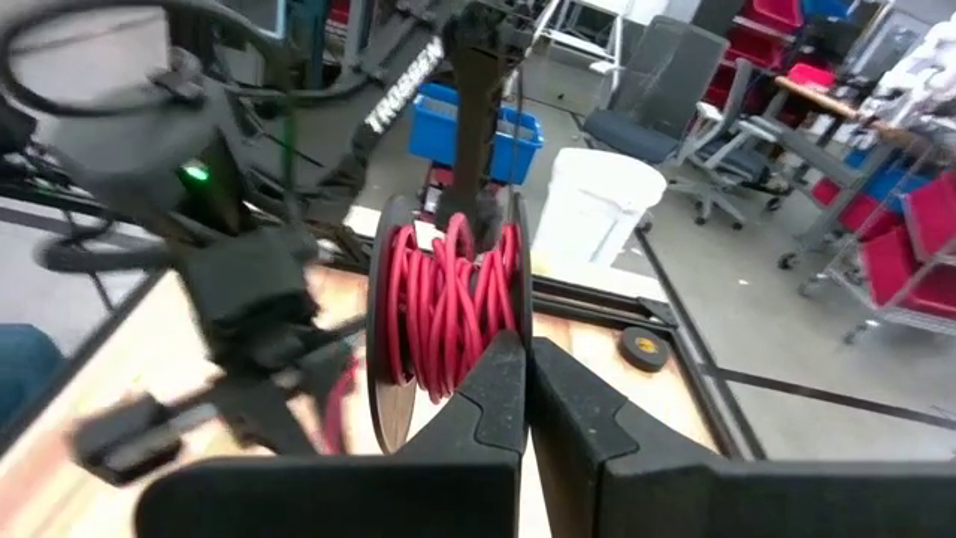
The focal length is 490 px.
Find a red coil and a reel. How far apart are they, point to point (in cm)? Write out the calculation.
Red coil: at (456, 314), depth ≈ 11.3 cm
Reel: at (396, 380), depth ≈ 11.7 cm
Offset across the image ≈ 2.2 cm
Depth offset = 11.7 − 11.3 = 0.4 cm
Total distance = √(offset across the image² + depth offset²) = √(2.2² + 0.4²) = 2.2 cm
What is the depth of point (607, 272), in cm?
90.4
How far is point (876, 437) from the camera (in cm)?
203.9
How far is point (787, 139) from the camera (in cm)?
331.3
